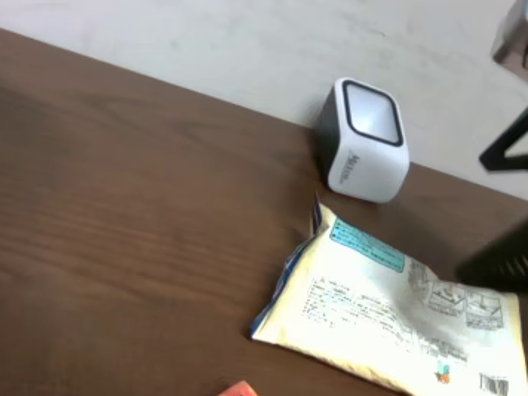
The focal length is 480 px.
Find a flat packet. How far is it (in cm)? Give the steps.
Pixel: (395, 325)
Opposite edges: (284, 270), (525, 367)
Apparent size = sqrt((525 - 284)**2 + (367 - 270)**2) = 260 px
Actual size ~ 20.7 cm
Depth = focal length * actual size / apparent size = 480 * 20.7 / 260 = 38.2 cm
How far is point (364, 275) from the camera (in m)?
0.374
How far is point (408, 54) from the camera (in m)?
0.572
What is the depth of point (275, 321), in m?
0.319
